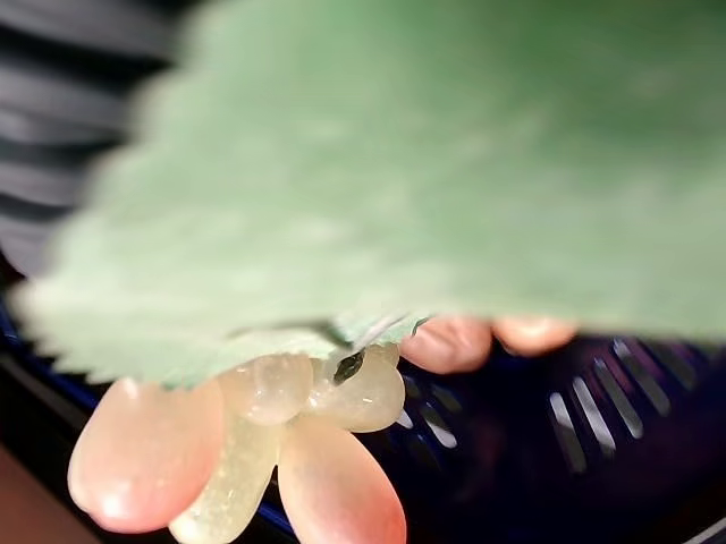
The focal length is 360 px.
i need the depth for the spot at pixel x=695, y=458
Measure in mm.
139 mm
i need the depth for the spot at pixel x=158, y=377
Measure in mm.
77 mm
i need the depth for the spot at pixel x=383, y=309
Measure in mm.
69 mm
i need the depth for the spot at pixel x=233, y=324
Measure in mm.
72 mm
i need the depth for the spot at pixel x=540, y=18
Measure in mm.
34 mm
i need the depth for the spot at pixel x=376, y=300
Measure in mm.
65 mm
